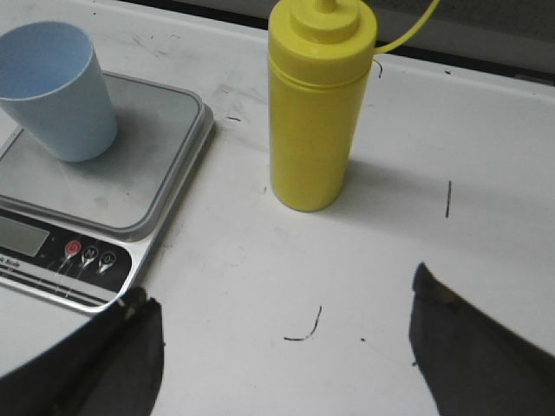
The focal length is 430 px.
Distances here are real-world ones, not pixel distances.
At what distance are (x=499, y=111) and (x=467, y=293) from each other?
7.84 inches

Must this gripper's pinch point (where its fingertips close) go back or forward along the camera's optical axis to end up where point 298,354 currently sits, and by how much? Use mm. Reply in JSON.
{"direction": "forward", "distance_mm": 187}

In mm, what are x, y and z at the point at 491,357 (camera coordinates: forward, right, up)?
(76, 38, -28)

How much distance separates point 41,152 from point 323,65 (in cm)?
24.9

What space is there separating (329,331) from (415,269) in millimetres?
87

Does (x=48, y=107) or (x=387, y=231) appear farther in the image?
(x=387, y=231)

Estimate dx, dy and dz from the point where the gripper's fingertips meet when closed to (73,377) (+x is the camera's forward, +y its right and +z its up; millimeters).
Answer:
(-44, -37, 2)

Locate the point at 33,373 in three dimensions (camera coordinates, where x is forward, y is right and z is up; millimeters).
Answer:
(74, -42, -30)

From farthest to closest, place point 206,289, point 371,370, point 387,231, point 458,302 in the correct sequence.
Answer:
point 387,231 → point 206,289 → point 371,370 → point 458,302

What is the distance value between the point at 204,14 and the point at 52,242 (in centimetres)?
31.3

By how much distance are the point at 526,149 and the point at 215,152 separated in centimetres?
28.9

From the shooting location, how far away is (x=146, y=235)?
0.328 meters

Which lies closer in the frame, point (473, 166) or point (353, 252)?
point (353, 252)

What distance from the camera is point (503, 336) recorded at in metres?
0.083

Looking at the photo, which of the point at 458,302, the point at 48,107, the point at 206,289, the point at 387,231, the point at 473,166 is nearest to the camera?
the point at 458,302

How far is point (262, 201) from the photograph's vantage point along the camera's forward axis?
1.209 ft

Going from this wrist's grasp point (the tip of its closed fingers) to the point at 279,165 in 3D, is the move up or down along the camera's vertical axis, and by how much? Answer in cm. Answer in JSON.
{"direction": "up", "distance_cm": 5.7}

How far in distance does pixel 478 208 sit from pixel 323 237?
13.7 centimetres

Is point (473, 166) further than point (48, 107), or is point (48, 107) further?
point (473, 166)

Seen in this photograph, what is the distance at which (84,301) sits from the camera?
0.997 ft

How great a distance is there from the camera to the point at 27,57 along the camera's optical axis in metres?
0.308

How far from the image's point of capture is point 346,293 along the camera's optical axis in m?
0.327

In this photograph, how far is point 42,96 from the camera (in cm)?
26.6

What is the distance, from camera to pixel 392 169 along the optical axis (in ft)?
1.271

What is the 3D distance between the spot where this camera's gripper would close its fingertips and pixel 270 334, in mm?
206

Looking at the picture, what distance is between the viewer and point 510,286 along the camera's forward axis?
0.331m

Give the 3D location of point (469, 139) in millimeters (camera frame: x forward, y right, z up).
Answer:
(406, 184, 56)
